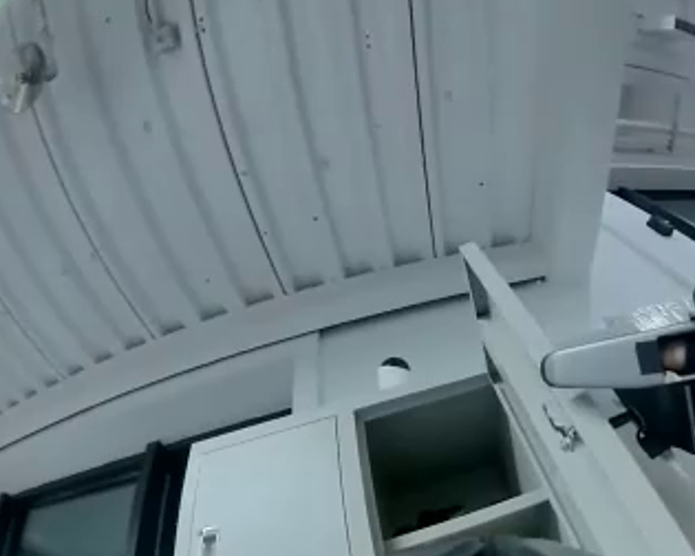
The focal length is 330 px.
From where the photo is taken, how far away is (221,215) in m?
1.511

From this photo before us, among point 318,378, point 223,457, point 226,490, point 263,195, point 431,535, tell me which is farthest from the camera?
point 263,195

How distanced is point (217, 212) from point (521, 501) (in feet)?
4.930

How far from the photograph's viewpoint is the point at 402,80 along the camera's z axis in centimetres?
128.5

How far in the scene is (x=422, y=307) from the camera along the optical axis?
5.001ft

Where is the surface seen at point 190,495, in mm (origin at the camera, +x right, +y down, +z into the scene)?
(-289, 329, 505)

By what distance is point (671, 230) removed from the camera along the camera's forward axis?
1551mm

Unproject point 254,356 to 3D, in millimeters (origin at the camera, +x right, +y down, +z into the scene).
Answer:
(-422, 329, 1552)

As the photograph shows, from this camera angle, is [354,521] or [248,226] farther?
[248,226]

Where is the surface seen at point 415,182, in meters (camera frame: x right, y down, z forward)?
(0.271, -0.418, 1.469)

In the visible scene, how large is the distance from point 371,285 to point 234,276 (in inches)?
24.48

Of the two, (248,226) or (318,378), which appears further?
(248,226)

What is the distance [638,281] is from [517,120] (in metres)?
0.988

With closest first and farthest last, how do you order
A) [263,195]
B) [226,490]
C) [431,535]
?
[431,535] → [226,490] → [263,195]

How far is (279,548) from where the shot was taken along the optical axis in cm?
37.7

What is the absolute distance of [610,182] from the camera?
10.320 ft

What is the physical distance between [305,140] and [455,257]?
0.824 m

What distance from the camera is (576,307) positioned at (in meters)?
1.232

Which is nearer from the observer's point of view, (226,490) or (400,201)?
(226,490)

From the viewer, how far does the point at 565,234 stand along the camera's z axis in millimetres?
1274

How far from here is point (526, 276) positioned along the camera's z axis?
4.734 feet

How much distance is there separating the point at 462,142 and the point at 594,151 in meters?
0.541

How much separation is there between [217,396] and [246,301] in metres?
0.453
